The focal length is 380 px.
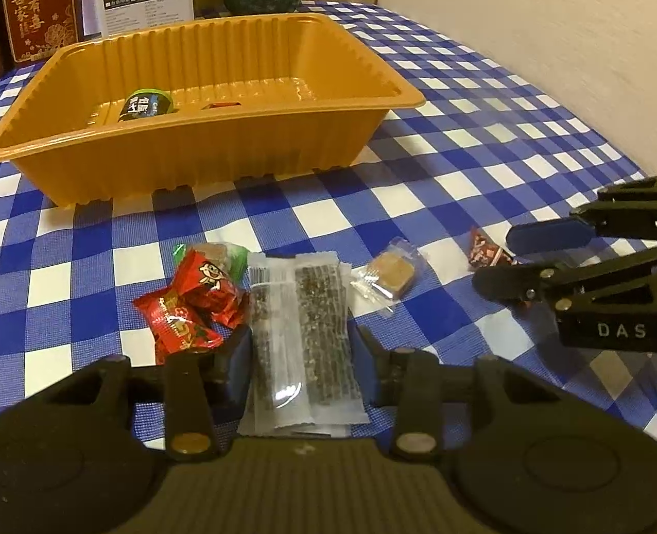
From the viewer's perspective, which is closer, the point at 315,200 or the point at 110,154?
the point at 110,154

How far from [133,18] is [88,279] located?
16.22 inches

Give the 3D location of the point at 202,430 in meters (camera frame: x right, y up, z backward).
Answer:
(-0.023, -0.031, -0.065)

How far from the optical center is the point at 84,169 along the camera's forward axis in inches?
7.34

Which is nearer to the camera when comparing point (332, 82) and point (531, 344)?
point (531, 344)

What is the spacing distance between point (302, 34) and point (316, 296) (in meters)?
0.294

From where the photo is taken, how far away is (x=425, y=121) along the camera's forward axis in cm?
32.8

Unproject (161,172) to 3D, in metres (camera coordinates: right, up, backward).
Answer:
(-0.102, 0.057, -0.215)

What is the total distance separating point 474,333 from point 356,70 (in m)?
0.208

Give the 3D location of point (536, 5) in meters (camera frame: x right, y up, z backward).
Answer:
(0.302, 0.356, -0.386)

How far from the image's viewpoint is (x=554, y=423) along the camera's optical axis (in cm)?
6.2

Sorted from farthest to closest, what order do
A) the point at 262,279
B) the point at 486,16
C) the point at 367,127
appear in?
the point at 486,16
the point at 367,127
the point at 262,279

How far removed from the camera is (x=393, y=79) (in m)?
0.228

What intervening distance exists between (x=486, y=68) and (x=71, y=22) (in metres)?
0.596

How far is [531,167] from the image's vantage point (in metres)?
0.302

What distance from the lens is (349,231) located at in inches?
8.79

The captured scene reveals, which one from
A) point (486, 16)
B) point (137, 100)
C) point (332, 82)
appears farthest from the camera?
point (486, 16)

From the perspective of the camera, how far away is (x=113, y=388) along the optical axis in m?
0.073

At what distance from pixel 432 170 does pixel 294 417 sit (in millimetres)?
210

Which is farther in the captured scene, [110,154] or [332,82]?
[332,82]

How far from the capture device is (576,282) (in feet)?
0.447

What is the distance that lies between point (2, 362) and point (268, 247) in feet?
0.524

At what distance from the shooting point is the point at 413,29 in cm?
55.4
